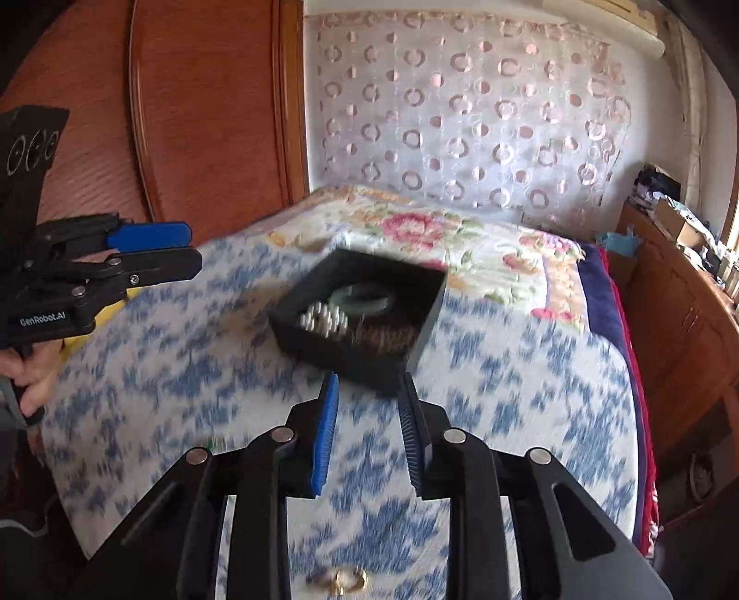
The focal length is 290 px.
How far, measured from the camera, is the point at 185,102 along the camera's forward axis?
625mm

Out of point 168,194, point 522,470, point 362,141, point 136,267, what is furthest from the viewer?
point 362,141

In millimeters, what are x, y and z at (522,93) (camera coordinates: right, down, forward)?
(981, -1386, 1208)

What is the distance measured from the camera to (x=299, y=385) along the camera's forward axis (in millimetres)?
242

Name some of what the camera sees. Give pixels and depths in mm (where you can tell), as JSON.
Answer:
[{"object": "green bangle", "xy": [365, 296]}, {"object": "wooden wardrobe", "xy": [208, 116], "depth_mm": 741}, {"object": "black open box", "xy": [346, 355], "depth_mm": 215}, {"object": "white pearl necklace", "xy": [323, 320]}]

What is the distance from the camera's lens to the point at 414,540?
141 millimetres

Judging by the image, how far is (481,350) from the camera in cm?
26.7

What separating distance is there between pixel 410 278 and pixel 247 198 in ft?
3.613

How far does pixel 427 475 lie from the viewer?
0.219 feet

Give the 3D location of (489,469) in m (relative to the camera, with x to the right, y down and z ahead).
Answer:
(0.032, 0.041, 0.061)

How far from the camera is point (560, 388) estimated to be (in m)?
0.225

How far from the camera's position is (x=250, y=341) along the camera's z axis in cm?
28.1

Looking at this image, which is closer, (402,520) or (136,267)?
(136,267)

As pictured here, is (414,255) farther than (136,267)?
Yes

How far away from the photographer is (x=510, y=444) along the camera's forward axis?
191 millimetres

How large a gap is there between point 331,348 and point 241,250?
31.2 cm

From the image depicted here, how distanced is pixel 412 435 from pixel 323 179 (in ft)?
8.042

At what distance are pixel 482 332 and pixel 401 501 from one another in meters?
0.191
